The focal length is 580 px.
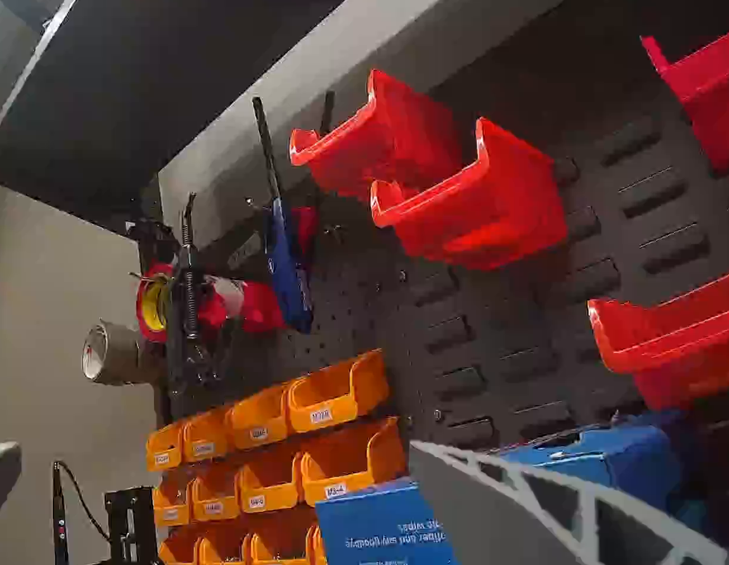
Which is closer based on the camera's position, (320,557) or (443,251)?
(443,251)

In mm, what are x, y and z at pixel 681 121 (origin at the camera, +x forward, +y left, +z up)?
(499, -265, 132)

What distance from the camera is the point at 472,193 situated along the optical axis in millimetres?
436

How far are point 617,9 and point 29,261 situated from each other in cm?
173.6

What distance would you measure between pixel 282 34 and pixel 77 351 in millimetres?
1037

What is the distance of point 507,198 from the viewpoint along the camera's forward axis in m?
0.44

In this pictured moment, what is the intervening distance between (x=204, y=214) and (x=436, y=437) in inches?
26.84

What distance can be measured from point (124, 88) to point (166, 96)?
65mm

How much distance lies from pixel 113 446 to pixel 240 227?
718mm

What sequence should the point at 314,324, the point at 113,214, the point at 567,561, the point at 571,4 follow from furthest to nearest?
the point at 113,214
the point at 314,324
the point at 571,4
the point at 567,561

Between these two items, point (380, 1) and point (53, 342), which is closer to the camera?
point (380, 1)

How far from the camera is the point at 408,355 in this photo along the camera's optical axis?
63.5cm

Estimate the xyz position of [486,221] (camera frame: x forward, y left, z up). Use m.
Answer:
(0.450, -0.091, 0.045)

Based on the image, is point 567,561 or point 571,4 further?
point 571,4

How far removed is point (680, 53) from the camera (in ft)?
1.65

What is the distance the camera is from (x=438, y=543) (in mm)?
311

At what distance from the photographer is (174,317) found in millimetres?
695

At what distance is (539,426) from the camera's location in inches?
21.23

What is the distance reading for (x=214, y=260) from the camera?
2.862 ft

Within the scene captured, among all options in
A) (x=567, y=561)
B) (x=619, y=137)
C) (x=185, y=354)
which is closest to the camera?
(x=567, y=561)

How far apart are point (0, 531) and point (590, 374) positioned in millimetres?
1910

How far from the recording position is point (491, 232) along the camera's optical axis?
466 millimetres

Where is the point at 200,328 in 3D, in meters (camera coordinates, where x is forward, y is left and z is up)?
(0.683, 0.193, -0.056)
